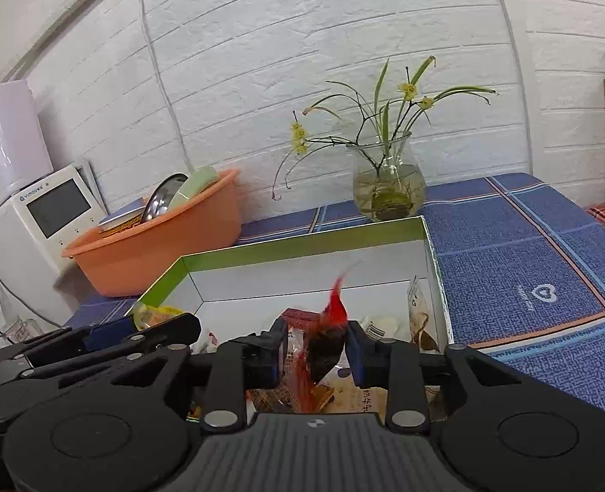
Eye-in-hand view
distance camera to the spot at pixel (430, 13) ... 0.401 metres
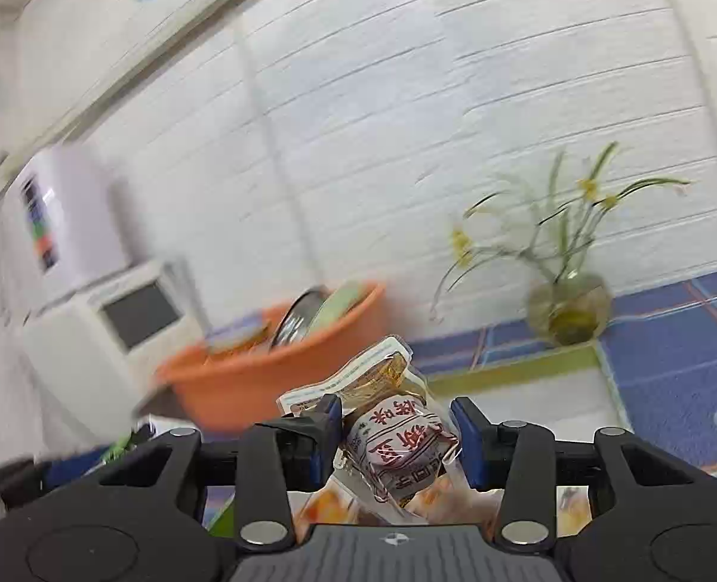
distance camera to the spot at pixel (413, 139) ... 0.622 metres
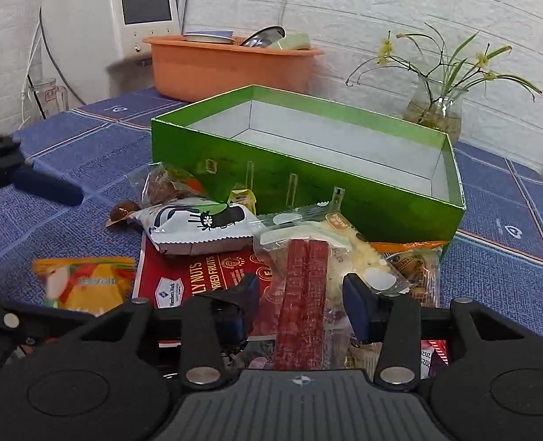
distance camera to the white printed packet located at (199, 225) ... 0.204 metres
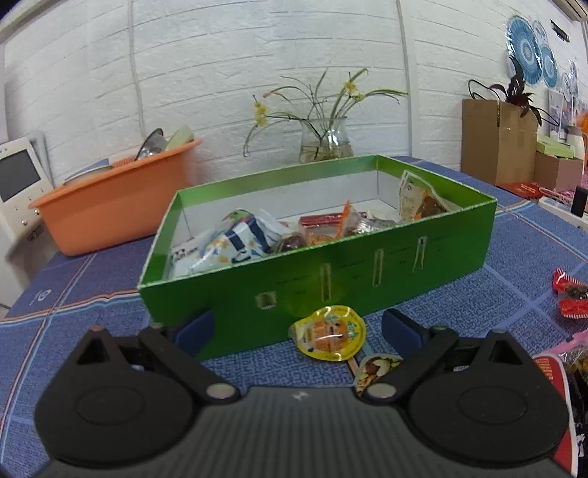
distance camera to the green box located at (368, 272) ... 0.176 metres
